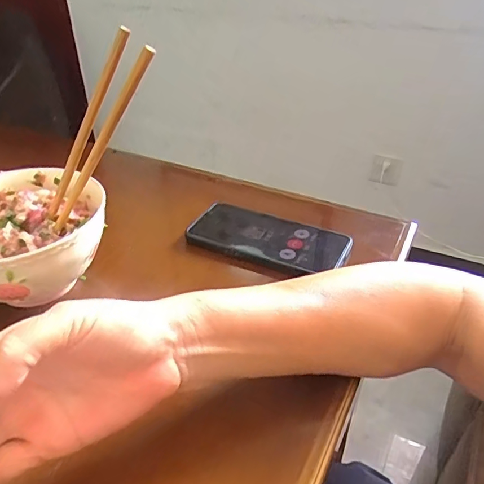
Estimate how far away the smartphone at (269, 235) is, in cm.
46.9
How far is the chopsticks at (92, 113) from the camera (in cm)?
34.3
